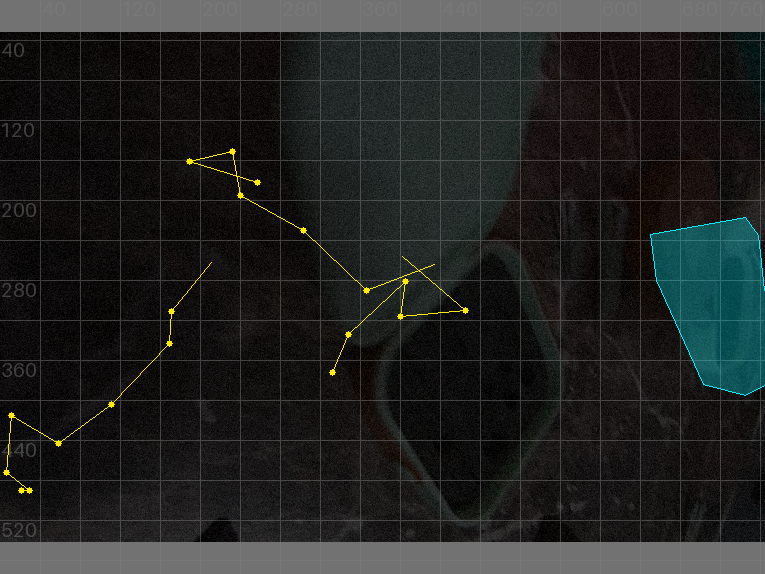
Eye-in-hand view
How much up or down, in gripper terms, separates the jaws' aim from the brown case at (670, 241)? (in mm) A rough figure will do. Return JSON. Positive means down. {"down_mm": -6}
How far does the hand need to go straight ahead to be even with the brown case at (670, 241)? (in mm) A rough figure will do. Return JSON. {"estimate_mm": 210}
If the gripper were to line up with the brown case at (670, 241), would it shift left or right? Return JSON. {"estimate": "right"}
